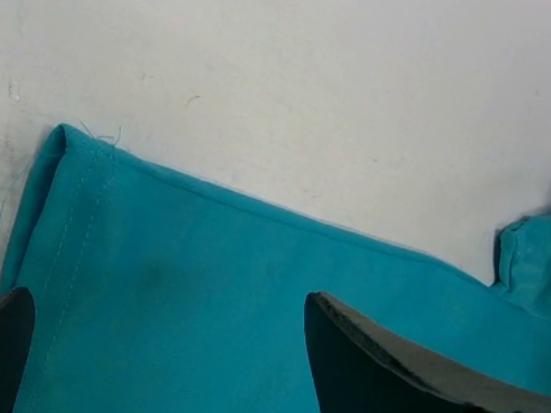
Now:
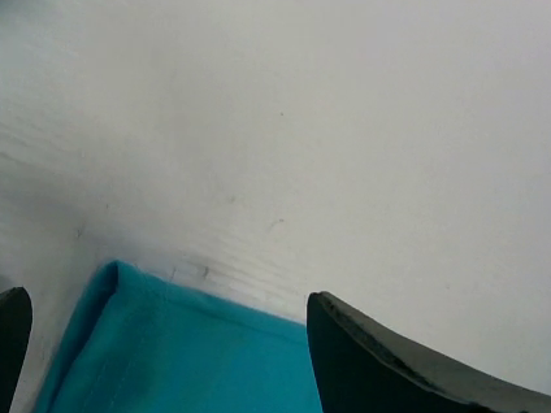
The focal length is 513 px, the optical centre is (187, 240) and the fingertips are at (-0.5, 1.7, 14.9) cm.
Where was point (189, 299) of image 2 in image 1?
[140, 164]
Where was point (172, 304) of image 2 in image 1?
[123, 165]
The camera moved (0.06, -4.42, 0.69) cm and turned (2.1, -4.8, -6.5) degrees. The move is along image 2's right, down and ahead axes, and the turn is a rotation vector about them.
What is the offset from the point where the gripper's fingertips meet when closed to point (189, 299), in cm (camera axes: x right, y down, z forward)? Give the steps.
Same point in image 1: (140, 164)
Lens distortion: small
With the camera's turn undone = (140, 164) rotated by (-2.1, 4.8, 6.5) degrees = (191, 181)
Parallax in y = 181 − 299 = -118 px
Pixels from centre = 181 − 240 = -59 px
Depth = (focal length × move down − pixels from centre × move ahead) ÷ parallax = (513 × (-4.42) − (-59) × 0.69) ÷ (-118) = (-2267.46 − (-40.71)) ÷ (-118) = -2226.75 ÷ (-118) = 18.9 cm
Right of the camera = (x − centre x) × depth ÷ focal length = (189 − 187) × 18.9 ÷ 513 = 0.1 cm
Down from the camera = (y − centre y) × depth ÷ focal length = (299 − 240) × 18.9 ÷ 513 = 2.2 cm
Offset = (right, down, depth) − fingertips = (0.1, 2.2, 18.9) − (-0.5, 1.7, 14.9) = (0.6, 0.5, 4.0) cm
Between the fingers? no
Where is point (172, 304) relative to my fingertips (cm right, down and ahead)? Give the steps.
Same point in image 1: (123, 165)
Lens distortion: small
With the camera's turn undone = (123, 165) rotated by (-2.1, 4.8, 6.5) degrees = (174, 180)
Parallax in y = 180 − 304 = -124 px
Pixels from centre = 180 − 240 = -60 px
Depth = (focal length × move down − pixels from centre × move ahead) ÷ parallax = (513 × (-4.42) − (-60) × 0.69) ÷ (-124) = (-2267.46 − (-41.4)) ÷ (-124) = -2226.06 ÷ (-124) = 18.0 cm
Right of the camera = (x − centre x) × depth ÷ focal length = (172 − 187) × 18.0 ÷ 513 = -0.5 cm
Down from the camera = (y − centre y) × depth ÷ focal length = (304 − 240) × 18.0 ÷ 513 = 2.2 cm
Offset = (right, down, depth) − fingertips = (-0.5, 2.2, 18.0) − (-0.5, 1.7, 14.9) = (0.0, 0.5, 3.1) cm
Between the fingers? no
